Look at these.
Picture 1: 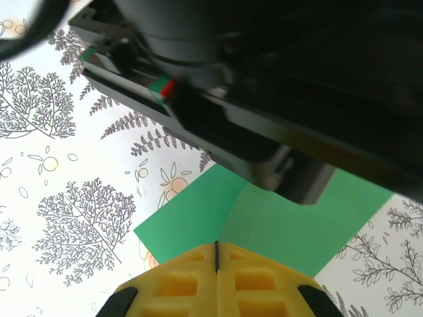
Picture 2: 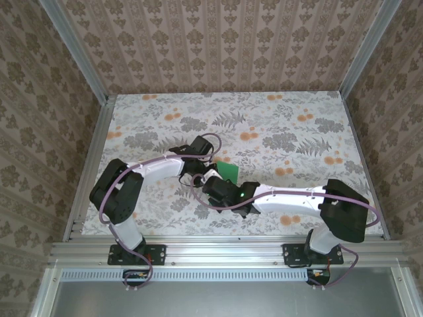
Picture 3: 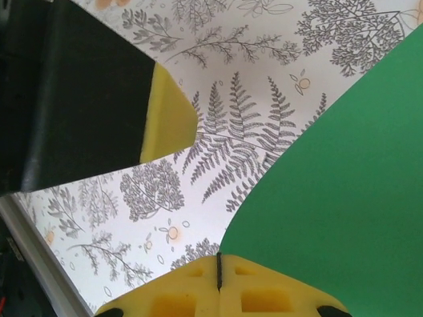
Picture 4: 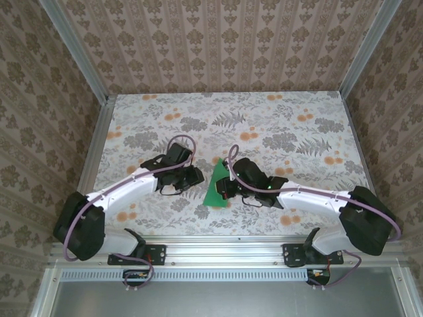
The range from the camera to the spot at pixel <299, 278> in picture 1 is 2.6 inches.
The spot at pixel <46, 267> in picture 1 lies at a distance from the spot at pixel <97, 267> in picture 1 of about 1.2 inches.
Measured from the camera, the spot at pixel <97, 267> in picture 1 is 6.1 inches away.
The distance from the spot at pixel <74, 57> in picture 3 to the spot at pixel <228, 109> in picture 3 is 6.0 inches.
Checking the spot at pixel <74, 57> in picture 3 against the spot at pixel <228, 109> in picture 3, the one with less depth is the spot at pixel <74, 57> in picture 3.
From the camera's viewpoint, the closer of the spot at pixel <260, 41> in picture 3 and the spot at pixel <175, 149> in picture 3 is the spot at pixel <175, 149> in picture 3.
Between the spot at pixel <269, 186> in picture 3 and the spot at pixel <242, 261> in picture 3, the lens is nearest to the spot at pixel <242, 261> in picture 3.
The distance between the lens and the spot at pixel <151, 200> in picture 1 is 6.4 inches.
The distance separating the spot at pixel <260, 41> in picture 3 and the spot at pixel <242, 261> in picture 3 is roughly 7.6 inches.
